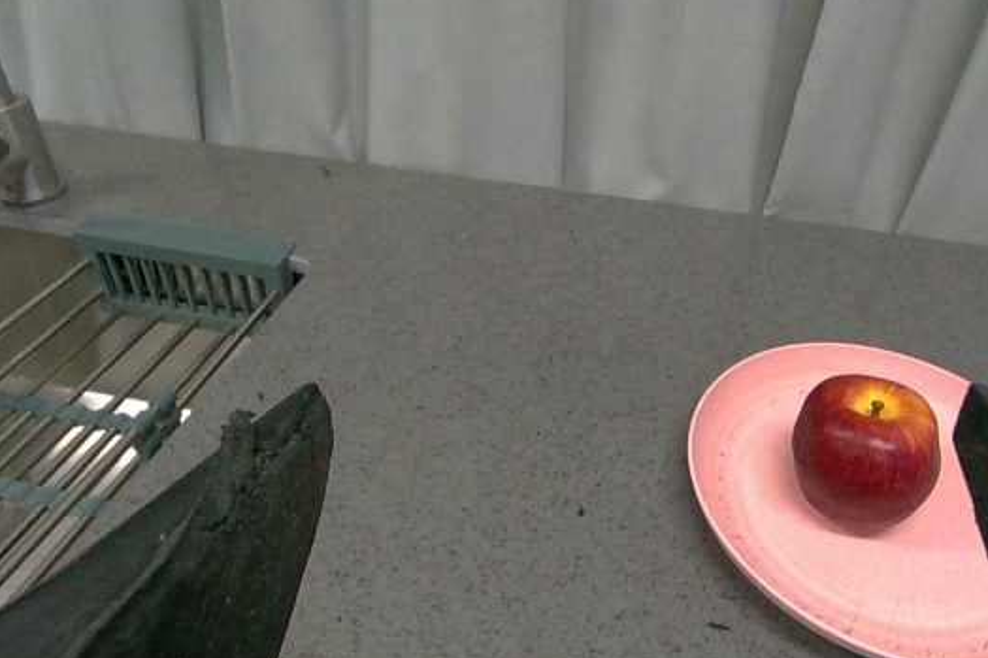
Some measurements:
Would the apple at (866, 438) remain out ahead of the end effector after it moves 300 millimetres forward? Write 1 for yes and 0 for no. 0
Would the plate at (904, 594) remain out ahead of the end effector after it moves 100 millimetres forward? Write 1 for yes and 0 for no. 1
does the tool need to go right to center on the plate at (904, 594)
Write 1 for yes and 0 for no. 1
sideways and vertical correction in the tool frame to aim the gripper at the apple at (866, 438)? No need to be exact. 15 centimetres to the right / 20 centimetres down
